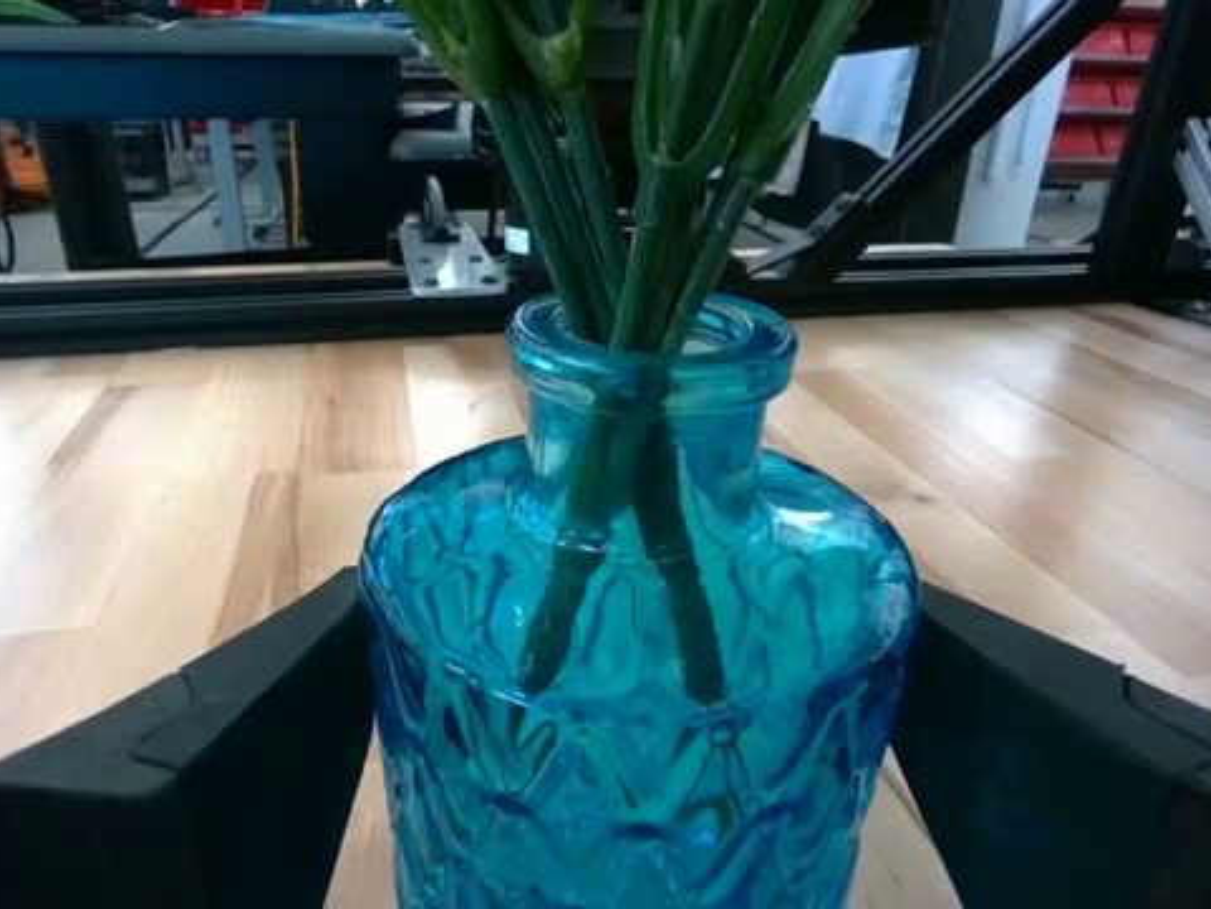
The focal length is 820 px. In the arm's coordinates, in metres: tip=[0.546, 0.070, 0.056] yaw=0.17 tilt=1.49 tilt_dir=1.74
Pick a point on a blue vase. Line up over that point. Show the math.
Blue vase: pixel (637, 683)
Where the gripper would land: below the image
Gap right in the image: about -0.002 m
Gap up in the image: about -0.032 m, after correcting for the viewing angle (in raw pixels, the point is above the landing spot)
Image right, in the arm's axes = (cos(yaw), sin(yaw)) = (cos(0.17), sin(0.17)) = (0.986, 0.169)
Image up, in the arm's axes = (-sin(yaw), cos(yaw)) = (-0.169, 0.986)
Move = gap right * image right + gap up * image up = -0.002 * (0.986, 0.169) + (-0.032) * (-0.169, 0.986) = (0.003, -0.032) m
New position = tip + move = (0.546, 0.070) + (0.003, -0.032) = (0.549, 0.038) m
Length of the move = sqrt(0.003^2 + (-0.032)^2) = 0.032 m
Lined up already (within 0.02 m)? 0.032 >= 0.02, so no
